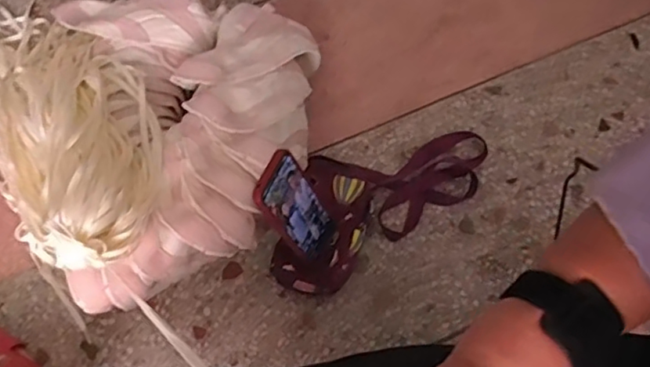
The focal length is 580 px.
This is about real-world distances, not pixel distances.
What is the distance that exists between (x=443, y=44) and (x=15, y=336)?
78.2cm

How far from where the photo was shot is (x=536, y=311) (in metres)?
0.29

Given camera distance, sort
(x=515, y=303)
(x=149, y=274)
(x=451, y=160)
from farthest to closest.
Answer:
(x=451, y=160) > (x=149, y=274) > (x=515, y=303)

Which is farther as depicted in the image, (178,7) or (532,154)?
(532,154)

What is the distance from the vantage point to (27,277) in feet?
2.63

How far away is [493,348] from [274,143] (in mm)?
482

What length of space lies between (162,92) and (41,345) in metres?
0.37

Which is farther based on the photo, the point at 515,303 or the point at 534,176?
the point at 534,176

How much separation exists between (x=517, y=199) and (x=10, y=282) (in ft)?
2.39

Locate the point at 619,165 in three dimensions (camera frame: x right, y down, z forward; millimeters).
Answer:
(162, -10, 321)

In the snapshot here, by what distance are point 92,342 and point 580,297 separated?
2.167 feet

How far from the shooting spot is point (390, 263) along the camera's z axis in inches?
32.35

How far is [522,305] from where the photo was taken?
0.988 feet

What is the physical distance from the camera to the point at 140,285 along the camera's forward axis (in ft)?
2.28

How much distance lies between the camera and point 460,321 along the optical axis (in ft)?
2.59

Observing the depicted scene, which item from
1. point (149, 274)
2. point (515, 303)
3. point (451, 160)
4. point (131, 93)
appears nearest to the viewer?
point (515, 303)

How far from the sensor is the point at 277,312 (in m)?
0.79

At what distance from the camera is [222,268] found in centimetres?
81.1

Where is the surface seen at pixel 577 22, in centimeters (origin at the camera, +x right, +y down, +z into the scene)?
(46.8, -29.8, 108.0)

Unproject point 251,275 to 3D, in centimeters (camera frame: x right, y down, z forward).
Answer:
(-10.2, 12.8, 80.6)

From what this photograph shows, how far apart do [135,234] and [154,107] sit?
21.0 centimetres

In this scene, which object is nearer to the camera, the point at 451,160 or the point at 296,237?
the point at 296,237

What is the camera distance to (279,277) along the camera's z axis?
77.9cm
